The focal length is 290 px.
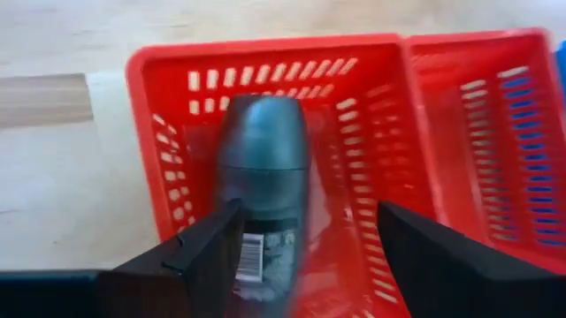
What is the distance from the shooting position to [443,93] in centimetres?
21.6

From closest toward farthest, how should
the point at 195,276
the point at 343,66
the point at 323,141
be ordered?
the point at 195,276 < the point at 343,66 < the point at 323,141

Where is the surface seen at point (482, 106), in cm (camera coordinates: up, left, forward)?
(4.1, -14.5, 20.9)

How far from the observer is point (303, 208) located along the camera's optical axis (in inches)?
5.05

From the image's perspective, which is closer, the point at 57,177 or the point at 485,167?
the point at 57,177

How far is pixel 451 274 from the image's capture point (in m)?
0.066

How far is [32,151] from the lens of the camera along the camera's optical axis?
0.432 ft

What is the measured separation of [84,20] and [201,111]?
0.074 meters

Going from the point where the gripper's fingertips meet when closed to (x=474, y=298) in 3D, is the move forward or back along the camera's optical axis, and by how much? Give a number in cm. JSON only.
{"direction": "back", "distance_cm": 5.0}

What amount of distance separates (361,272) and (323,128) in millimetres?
94

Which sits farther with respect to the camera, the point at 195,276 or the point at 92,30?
the point at 92,30

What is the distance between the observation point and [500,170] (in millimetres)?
205

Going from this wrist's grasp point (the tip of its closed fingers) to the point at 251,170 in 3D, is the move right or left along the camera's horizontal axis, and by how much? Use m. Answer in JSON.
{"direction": "left", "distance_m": 0.024}

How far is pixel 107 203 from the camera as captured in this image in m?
0.142

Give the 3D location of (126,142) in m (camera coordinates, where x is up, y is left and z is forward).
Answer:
(0.010, 0.081, 0.145)

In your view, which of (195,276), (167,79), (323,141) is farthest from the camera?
(323,141)

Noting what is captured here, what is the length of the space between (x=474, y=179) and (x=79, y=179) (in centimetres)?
25.9

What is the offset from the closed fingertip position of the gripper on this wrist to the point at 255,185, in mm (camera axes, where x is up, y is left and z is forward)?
(9, 22, 7)

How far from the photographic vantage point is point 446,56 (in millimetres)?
161

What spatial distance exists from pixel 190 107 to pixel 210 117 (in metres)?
0.017

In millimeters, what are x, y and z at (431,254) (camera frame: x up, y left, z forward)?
(-24, -38, 74)

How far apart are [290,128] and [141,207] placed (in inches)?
3.41

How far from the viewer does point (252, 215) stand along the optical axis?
116 mm

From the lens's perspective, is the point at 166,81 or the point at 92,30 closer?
the point at 166,81

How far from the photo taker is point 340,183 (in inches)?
7.12

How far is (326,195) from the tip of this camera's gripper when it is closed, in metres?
0.070
